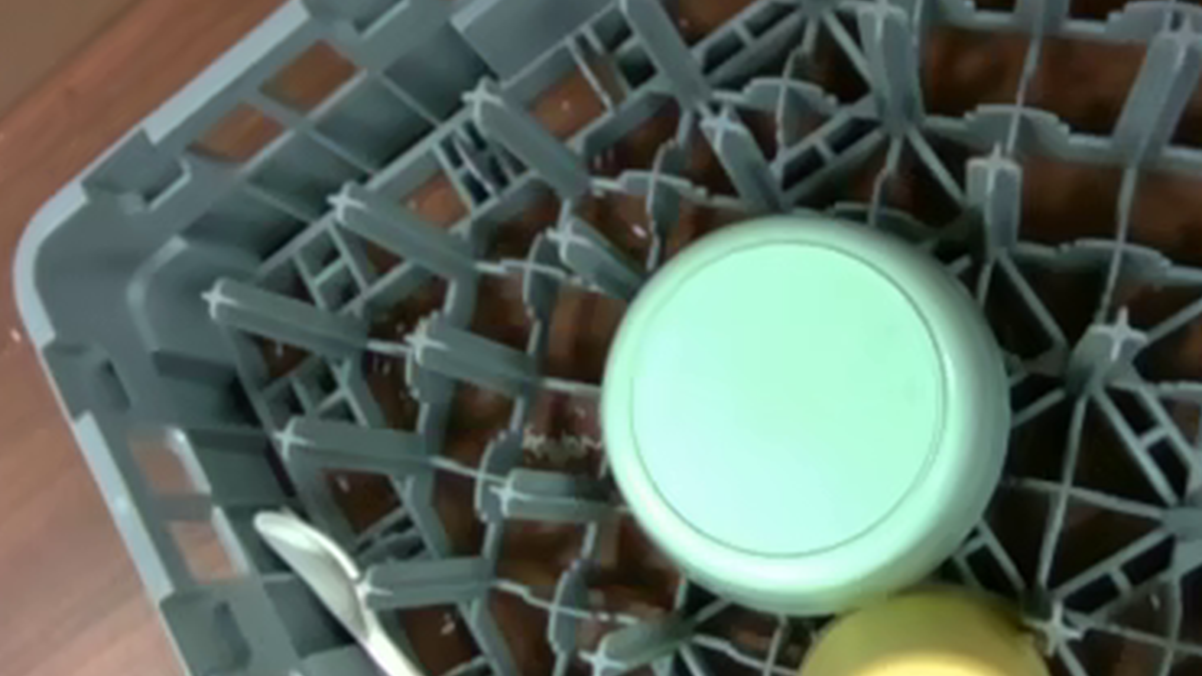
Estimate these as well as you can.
Query: What would you say the width of the pale green bowl at [804, 407] is?
a: 2.2 in
b: 4.2 in
c: 14.9 in
d: 7.9 in
Result: b
Query: From the camera, how far is the pale green bowl at [804, 407]?
a: 6.7 in
b: 10.6 in
c: 16.8 in
d: 26.6 in
Result: b
Query: Quick one: depth of the white spoon?
a: 14.0 in
b: 26.3 in
c: 3.9 in
d: 7.4 in
Result: a
